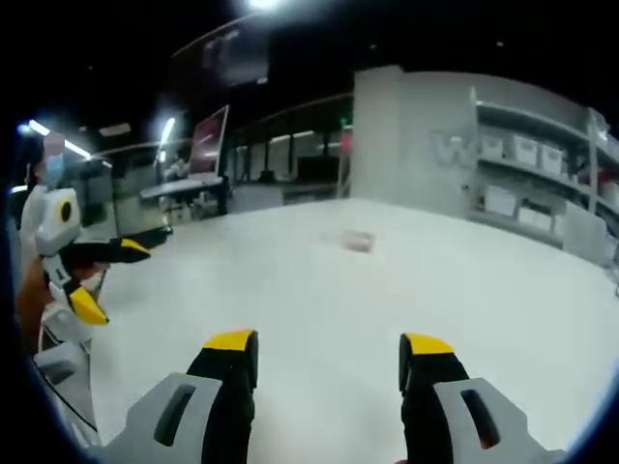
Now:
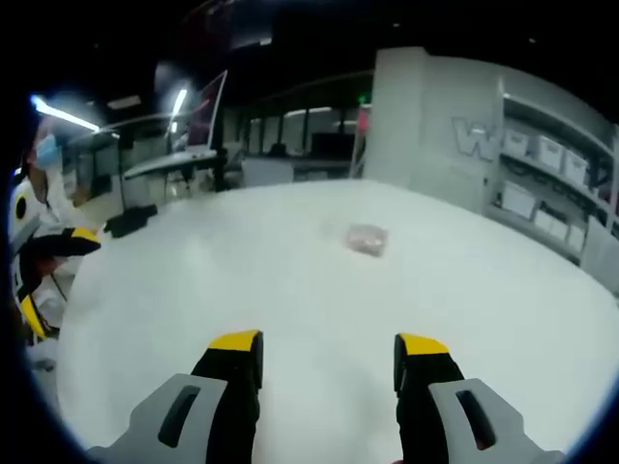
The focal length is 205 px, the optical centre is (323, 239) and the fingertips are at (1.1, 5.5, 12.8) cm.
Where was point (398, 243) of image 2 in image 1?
[385, 245]
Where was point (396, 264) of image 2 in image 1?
[385, 265]
